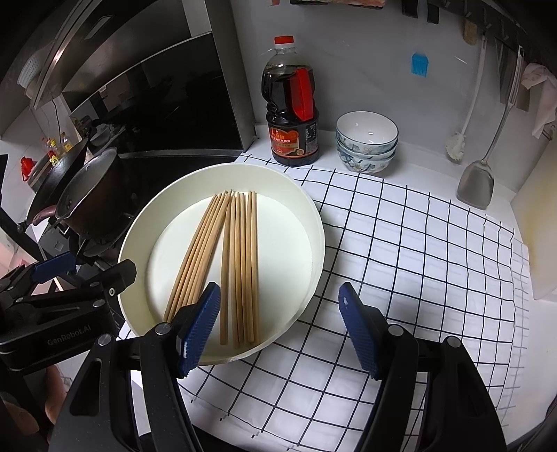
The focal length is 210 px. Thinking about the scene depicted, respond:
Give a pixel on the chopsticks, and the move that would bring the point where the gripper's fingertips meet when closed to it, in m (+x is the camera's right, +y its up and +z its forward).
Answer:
[240, 264], offset (-0.054, 0.000, 0.156)

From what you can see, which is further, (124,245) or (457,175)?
(457,175)

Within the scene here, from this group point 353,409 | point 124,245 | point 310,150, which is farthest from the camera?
point 310,150

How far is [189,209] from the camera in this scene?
356 mm

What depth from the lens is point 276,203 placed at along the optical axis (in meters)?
0.336

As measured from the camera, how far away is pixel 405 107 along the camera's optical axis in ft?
1.027

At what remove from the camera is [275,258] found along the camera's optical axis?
0.289m

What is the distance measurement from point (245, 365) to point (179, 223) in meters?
0.251

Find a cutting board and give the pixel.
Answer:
(536,236)

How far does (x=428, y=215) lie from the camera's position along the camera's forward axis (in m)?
0.311

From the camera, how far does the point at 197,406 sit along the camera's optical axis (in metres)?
0.201

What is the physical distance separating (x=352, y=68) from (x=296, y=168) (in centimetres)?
24.0

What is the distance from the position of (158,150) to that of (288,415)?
0.707m

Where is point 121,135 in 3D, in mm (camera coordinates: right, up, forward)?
(-808, 521, 782)

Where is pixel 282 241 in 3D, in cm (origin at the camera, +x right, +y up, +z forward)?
(0.4, -0.5, 30.2)

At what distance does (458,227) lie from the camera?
0.292 m

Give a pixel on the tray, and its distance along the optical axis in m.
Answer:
[319,236], 0.238 m

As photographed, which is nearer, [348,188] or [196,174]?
[196,174]

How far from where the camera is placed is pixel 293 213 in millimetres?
321

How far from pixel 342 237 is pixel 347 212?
51mm

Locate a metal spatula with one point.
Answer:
(477, 184)
